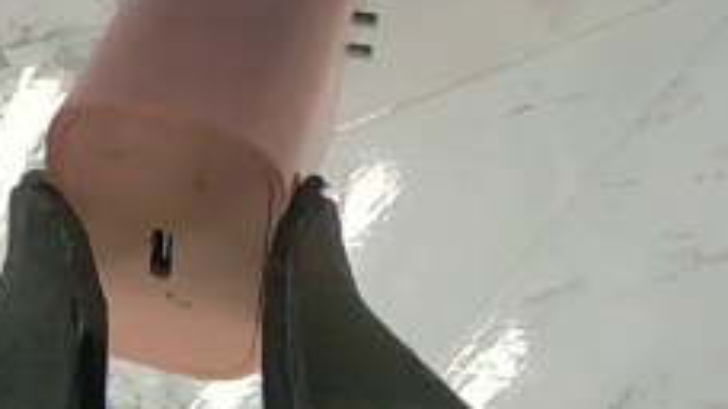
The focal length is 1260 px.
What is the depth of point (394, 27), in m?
0.189
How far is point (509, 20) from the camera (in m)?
0.187
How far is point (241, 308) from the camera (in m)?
0.140
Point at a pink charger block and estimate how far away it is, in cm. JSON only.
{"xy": [186, 132], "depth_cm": 13.1}
